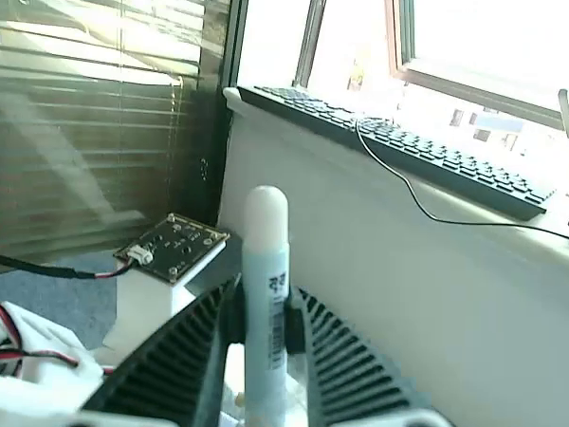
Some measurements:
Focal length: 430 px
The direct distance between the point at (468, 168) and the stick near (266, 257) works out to 38.7 centimeters.
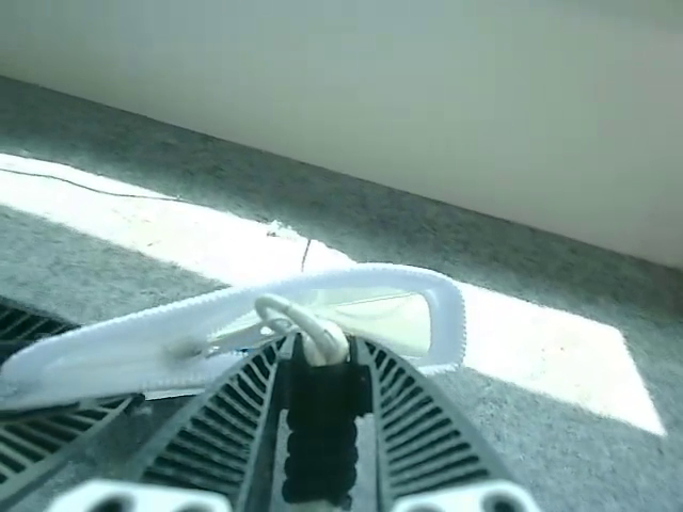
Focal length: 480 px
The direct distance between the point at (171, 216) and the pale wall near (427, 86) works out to 25.1 centimeters.
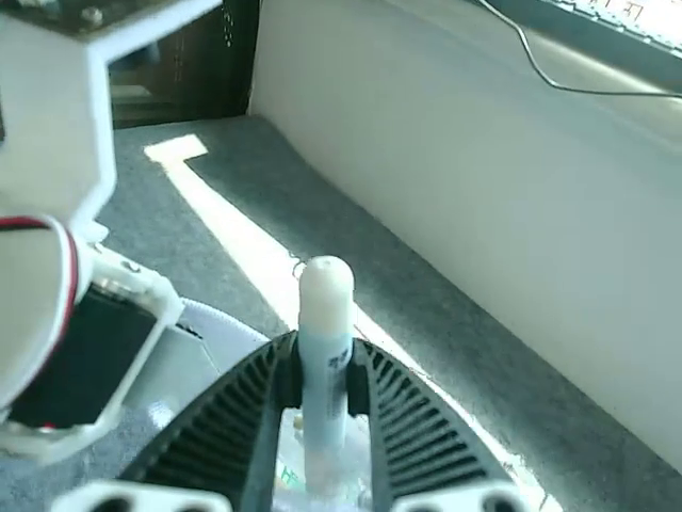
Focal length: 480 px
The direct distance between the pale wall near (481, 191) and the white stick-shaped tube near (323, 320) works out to 38.9 centimeters.
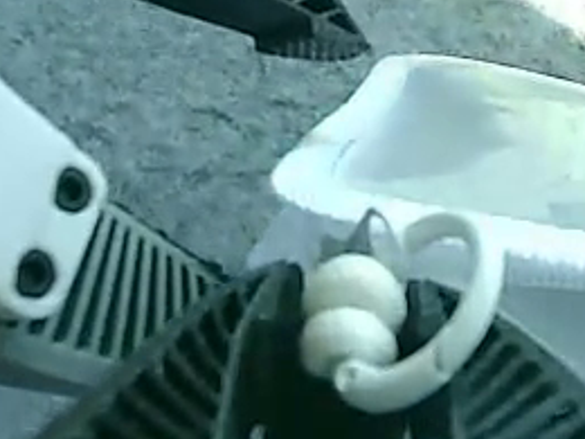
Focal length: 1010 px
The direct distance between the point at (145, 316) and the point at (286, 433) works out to 2.5 centimeters.
